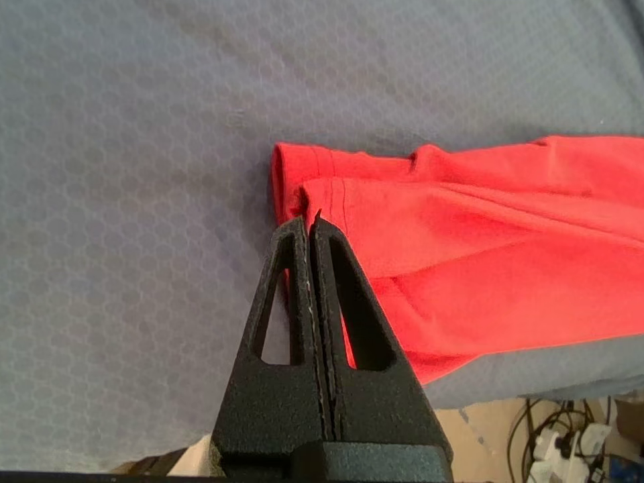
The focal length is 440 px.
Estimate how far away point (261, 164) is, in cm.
20.1
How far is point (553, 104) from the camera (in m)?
0.304
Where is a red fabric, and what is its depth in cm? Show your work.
Location: (523, 242)
Edges: (484, 149), (489, 352)
Apparent size = sqrt((489 - 484)^2 + (352 - 149)^2) = 203 px
Actual size ≈ 11.7 cm
Depth = focal length * actual size / apparent size = 440 * 11.7 / 203 = 25.4 cm
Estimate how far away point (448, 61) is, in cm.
25.9
